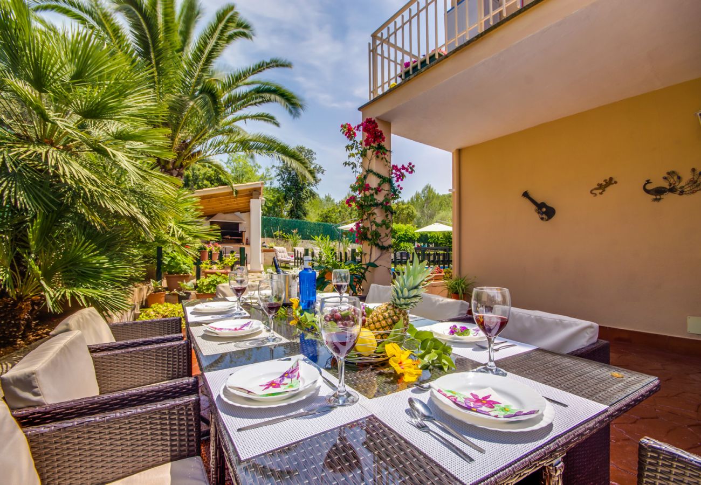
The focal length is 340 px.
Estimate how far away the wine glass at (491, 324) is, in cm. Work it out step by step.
Edge pixels: (492, 287), (487, 373)
Actual size ≈ 27.9 cm
Size in pixels = √((492 - 487)² + (373 - 287)²) = 86 px
Distance = focal length × actual size / size in pixels = 340 × 27.9 / 86 = 110.3 cm
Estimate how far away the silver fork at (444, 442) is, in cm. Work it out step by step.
Edge pixels: (409, 418), (473, 460)
Actual size ≈ 16.5 cm
Size in pixels = √((473 - 409)² + (460 - 418)²) = 77 px
Distance = focal length × actual size / size in pixels = 340 × 16.5 / 77 = 72.9 cm
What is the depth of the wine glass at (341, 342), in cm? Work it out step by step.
Edge pixels: (340, 295), (340, 406)
Actual size ≈ 29.3 cm
Size in pixels = 406 - 295 = 111 px
Distance = focal length × actual size / size in pixels = 340 × 29.3 / 111 = 89.7 cm
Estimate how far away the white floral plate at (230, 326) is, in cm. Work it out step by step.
Edge pixels: (204, 330), (262, 325)
Actual size ≈ 28.1 cm
Size in pixels = √((262 - 204)² + (330 - 325)²) = 58 px
Distance = focal length × actual size / size in pixels = 340 × 28.1 / 58 = 164.7 cm
